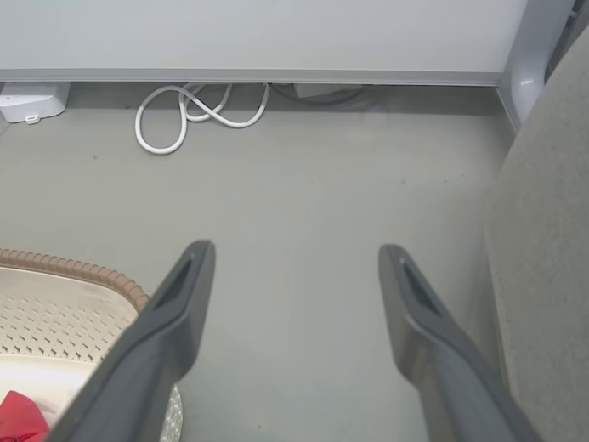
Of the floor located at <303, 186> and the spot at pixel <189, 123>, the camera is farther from the spot at pixel <189, 123>.
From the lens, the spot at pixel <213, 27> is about 51.8 centimeters away.
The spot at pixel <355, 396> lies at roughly 36.0 centimeters from the camera.
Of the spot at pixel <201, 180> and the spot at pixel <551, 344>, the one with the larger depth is the spot at pixel <201, 180>.
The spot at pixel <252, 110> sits 62.6 centimeters from the camera.
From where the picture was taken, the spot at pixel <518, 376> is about 22.9 centimeters away.
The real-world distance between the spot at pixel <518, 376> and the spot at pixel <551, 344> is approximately 4.2 centimeters.
